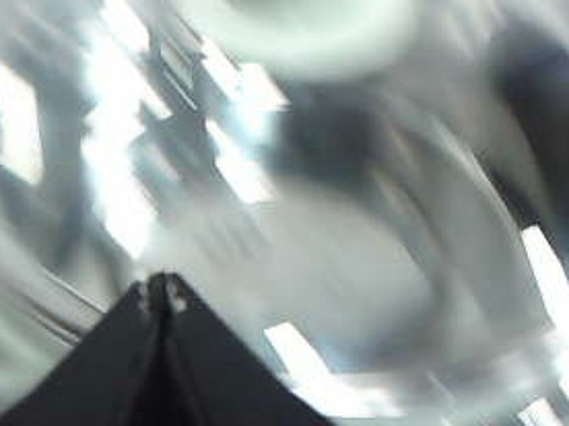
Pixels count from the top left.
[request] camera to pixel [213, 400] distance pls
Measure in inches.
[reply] 3.8 inches
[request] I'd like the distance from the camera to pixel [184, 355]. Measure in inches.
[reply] 4.2 inches
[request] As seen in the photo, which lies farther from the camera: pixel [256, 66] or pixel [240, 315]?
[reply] pixel [240, 315]
